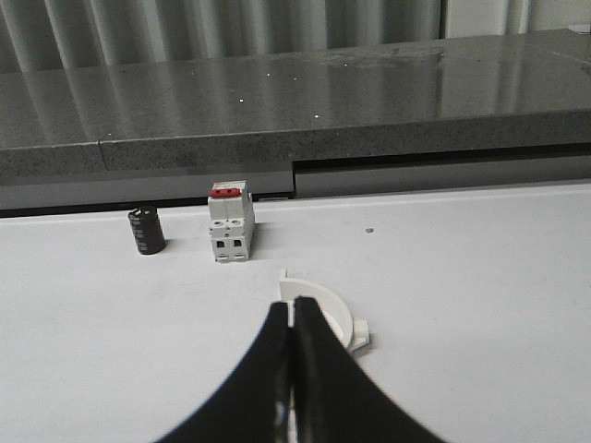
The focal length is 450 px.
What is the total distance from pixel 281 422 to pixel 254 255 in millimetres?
411

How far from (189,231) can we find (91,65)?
801 mm

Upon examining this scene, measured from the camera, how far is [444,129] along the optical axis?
530 millimetres

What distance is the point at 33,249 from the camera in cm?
51.5

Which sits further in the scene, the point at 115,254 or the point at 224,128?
the point at 224,128

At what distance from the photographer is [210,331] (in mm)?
377

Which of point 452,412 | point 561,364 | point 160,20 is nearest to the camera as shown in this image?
point 452,412

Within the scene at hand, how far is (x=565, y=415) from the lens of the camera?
282mm

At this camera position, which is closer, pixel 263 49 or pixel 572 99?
pixel 572 99

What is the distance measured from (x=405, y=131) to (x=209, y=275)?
27.9 centimetres

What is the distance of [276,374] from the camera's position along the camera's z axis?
7.9 cm

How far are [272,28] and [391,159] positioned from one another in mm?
622

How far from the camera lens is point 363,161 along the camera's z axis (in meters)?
0.579

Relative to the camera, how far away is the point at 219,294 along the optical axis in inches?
16.53

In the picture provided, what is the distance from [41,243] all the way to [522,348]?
19.63 inches

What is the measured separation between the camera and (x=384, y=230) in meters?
0.496

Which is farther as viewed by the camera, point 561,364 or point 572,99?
point 572,99

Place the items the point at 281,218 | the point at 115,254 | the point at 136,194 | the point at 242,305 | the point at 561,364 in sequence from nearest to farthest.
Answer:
the point at 561,364
the point at 242,305
the point at 115,254
the point at 281,218
the point at 136,194

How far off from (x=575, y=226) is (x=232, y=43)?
860 millimetres

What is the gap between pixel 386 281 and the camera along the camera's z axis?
0.417m

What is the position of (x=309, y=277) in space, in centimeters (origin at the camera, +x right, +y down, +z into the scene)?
(1.6, 6.3, 43.2)

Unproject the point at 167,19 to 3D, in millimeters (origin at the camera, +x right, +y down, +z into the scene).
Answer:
(-286, -438, 1051)

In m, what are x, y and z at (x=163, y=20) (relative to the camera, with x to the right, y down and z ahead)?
(-0.294, -0.434, 1.047)
